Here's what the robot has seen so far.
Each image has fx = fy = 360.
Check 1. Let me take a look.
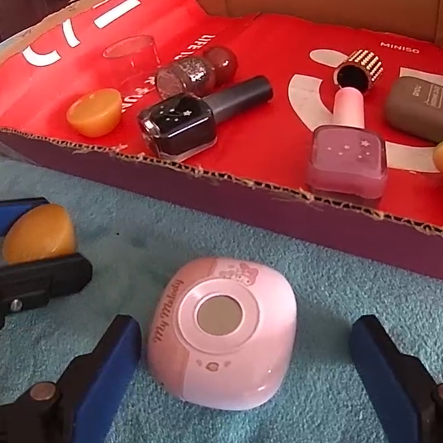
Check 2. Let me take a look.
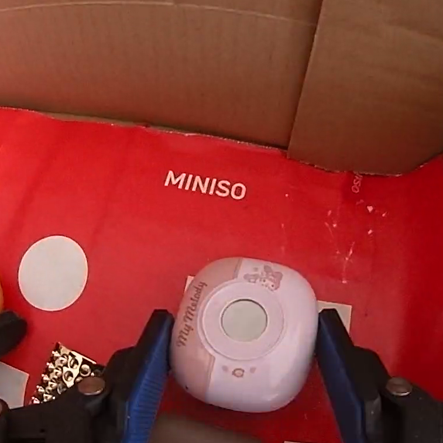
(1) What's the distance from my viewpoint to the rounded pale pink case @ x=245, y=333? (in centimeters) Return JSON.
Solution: {"value_cm": 9.9}
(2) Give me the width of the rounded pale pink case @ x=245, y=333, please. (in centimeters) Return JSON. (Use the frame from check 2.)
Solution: {"value_cm": 4.2}
